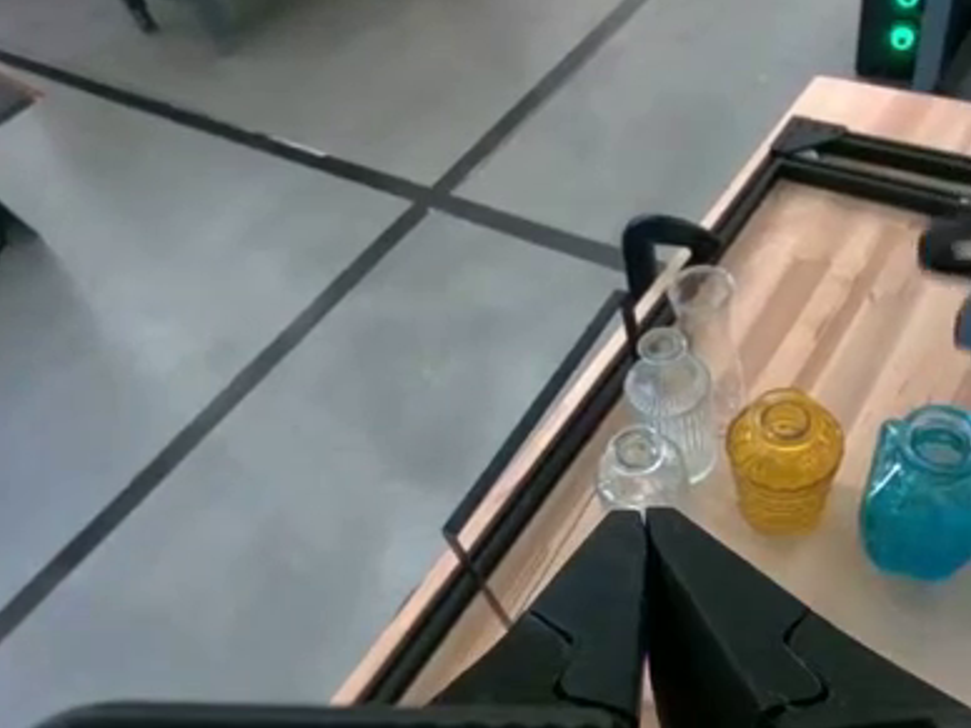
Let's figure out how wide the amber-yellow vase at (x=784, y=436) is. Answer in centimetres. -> Just about 6.5 centimetres.
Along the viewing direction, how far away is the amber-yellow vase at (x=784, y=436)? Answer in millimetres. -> Depth: 488 millimetres.
